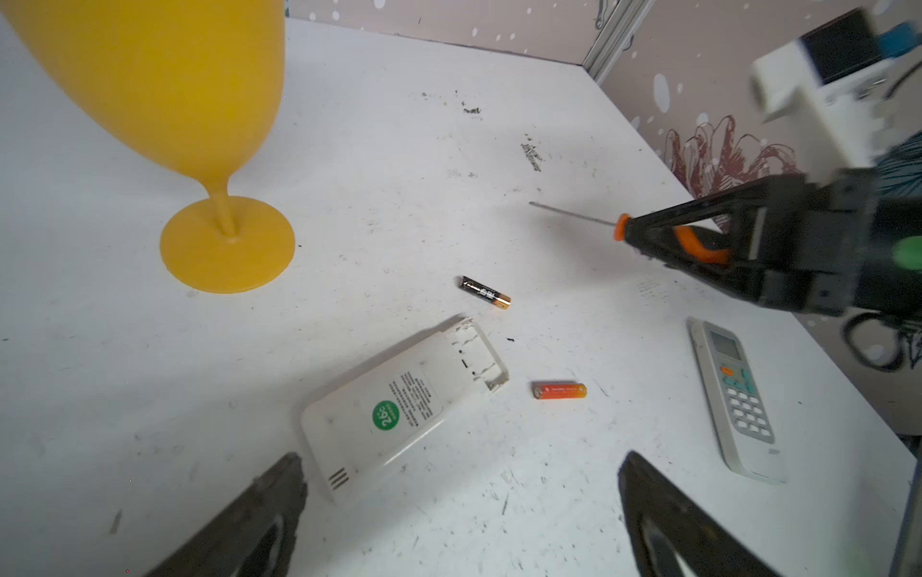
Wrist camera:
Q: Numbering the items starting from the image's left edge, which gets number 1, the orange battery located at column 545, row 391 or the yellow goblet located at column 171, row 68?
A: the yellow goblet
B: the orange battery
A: A
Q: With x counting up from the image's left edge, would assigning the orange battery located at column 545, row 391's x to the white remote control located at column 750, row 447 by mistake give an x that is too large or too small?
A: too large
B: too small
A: B
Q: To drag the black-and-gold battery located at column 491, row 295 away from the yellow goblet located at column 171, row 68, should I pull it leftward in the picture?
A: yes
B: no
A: B
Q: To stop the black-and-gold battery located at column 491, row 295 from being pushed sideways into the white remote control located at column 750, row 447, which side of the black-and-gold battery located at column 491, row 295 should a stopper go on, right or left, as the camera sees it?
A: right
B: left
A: A
